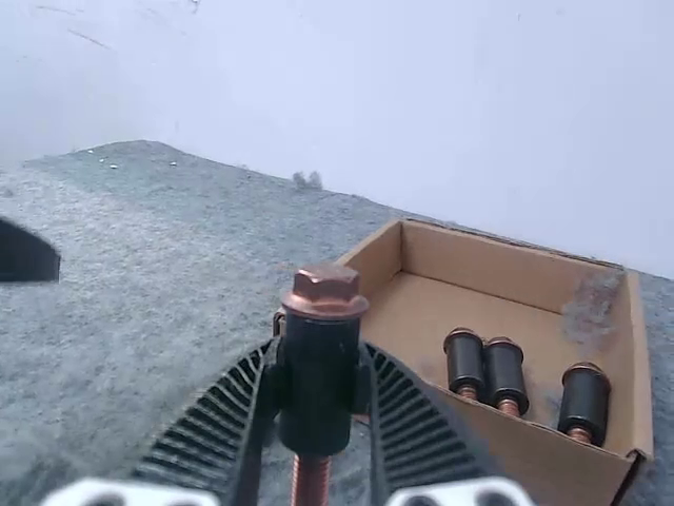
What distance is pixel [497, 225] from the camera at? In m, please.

Roughly 0.456 m.

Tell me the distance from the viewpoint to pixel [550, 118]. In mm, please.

Roughly 398 mm.

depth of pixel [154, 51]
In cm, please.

About 62.3 cm from the camera.

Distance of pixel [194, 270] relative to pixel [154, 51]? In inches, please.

I get 15.5 in.

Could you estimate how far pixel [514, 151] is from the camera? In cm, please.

The camera is 42.3 cm from pixel [514, 151].

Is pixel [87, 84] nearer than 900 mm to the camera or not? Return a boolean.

true

